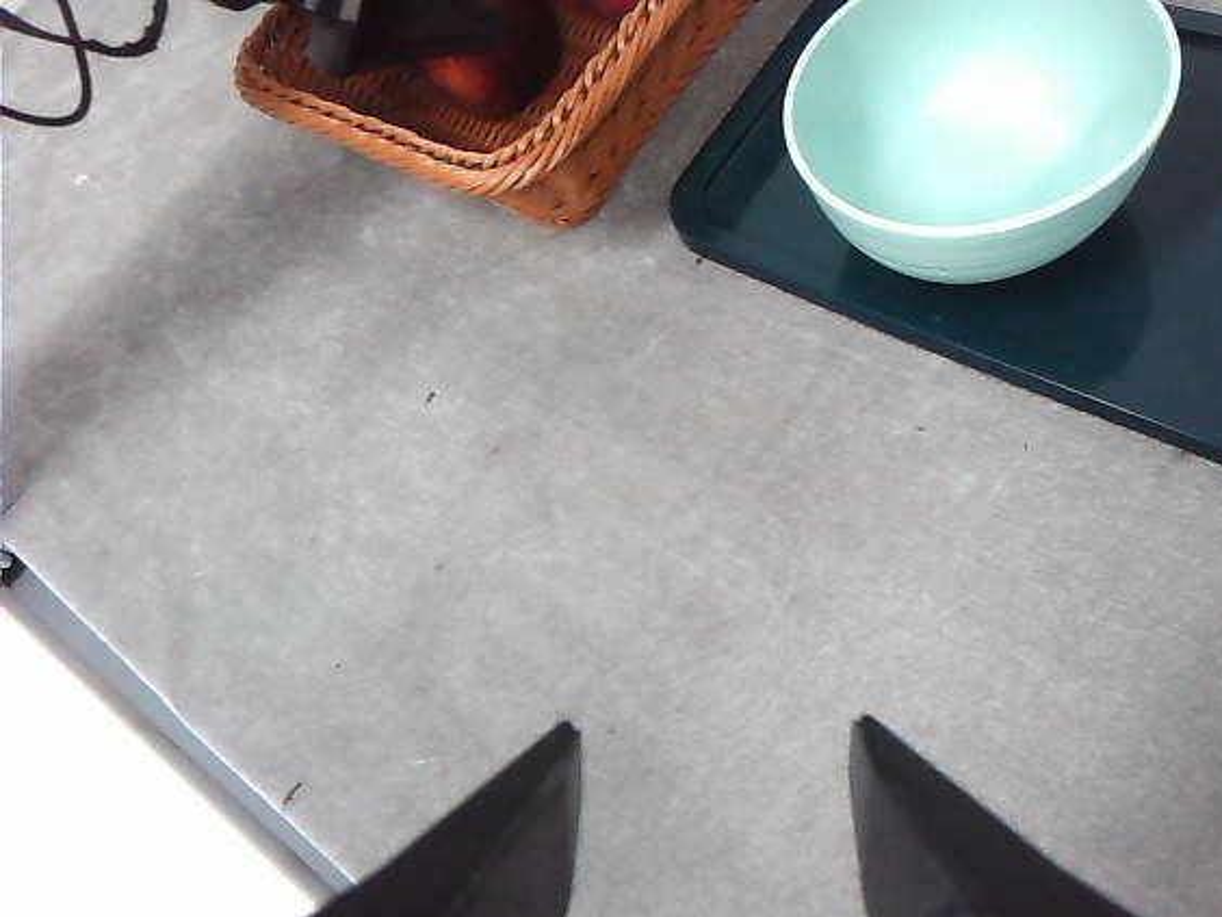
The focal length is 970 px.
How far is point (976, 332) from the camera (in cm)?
33.6
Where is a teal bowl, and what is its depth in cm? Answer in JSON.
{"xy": [969, 135], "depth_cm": 36.5}
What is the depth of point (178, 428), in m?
0.43
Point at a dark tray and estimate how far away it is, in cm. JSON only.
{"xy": [1216, 324], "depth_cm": 31.2}
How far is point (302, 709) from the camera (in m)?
0.35
